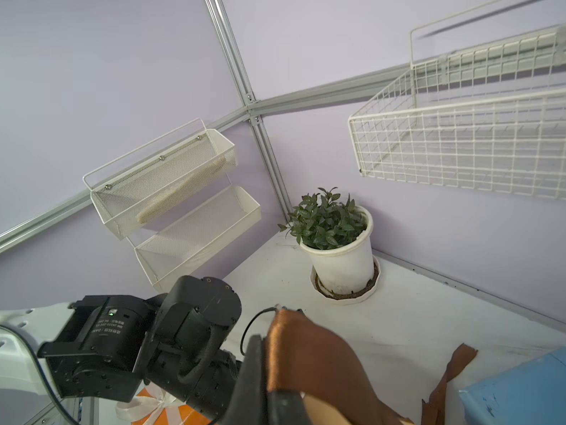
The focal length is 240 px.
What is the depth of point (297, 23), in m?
0.487
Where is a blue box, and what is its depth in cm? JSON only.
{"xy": [521, 397], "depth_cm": 27.3}
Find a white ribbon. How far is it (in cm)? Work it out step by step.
Position in the image: (144, 405)
Opposite edges: (115, 406), (178, 406)
Size in pixels = 178 - 115 = 63 px
True size ≈ 10.6 cm
Depth = focal length * true size / size in pixels = 240 * 10.6 / 63 = 40.4 cm
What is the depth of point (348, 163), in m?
0.578
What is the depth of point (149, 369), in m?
0.232
